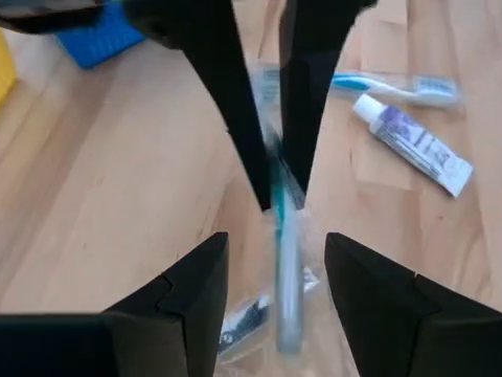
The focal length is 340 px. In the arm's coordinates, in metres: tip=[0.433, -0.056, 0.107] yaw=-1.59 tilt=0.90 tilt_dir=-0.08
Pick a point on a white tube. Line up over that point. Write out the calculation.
White tube: pixel (395, 129)
Where the gripper would land: (252, 317)
Error right in the picture ≈ 0.106 m
Error up in the picture ≈ 0.132 m
Picture right, in the arm's axes = (cos(yaw), sin(yaw)) = (cos(-1.59), sin(-1.59)) = (-0.019, -1.000)
Picture up, in the arm's axes = (-sin(yaw), cos(yaw)) = (1.000, -0.019)
Move = error right × picture right + error up × picture up = 0.106 × (-0.019, -1.000) + 0.132 × (1.000, -0.019) = (0.130, -0.109) m
New position = tip + move = (0.433, -0.056) + (0.130, -0.109) = (0.563, -0.165) m
Length of the move = √(0.130² + (-0.109)²) = 0.170 m
Lined up before moving (within 0.02 m)? 0.170 ≥ 0.02, so no
